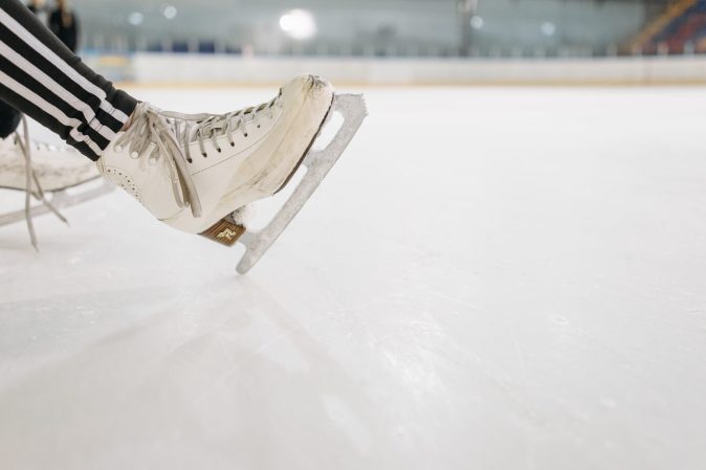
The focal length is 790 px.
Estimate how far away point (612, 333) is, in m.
0.849
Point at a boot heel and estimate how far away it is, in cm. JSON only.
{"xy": [224, 231], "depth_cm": 100.6}
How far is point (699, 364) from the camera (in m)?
0.789
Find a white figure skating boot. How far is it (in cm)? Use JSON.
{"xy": [216, 157], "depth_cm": 94.3}
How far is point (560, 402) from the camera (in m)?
0.741
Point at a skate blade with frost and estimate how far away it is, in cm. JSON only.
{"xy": [300, 193], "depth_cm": 101.6}
